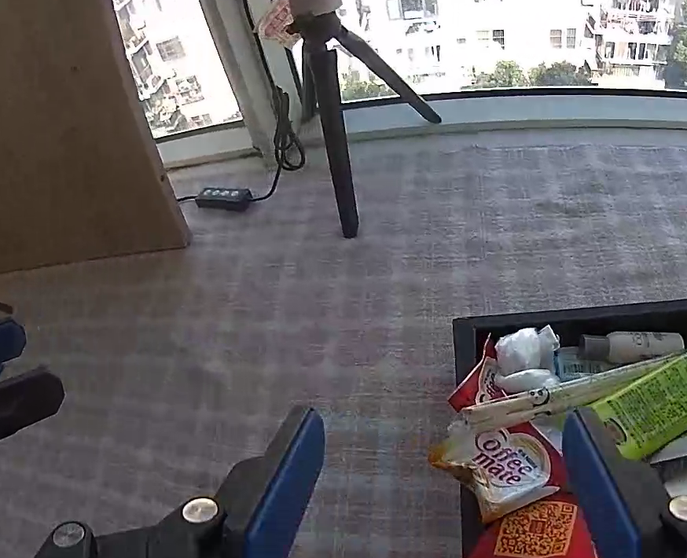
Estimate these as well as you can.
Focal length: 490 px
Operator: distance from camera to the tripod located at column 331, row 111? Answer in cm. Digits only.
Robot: 36.2
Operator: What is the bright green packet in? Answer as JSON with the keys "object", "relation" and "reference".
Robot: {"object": "bright green packet", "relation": "in", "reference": "black box"}
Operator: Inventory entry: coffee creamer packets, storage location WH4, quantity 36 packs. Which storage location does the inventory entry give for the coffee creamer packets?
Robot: WH4
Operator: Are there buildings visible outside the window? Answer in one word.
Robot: Yes
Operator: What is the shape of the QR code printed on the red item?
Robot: The QR code is square.
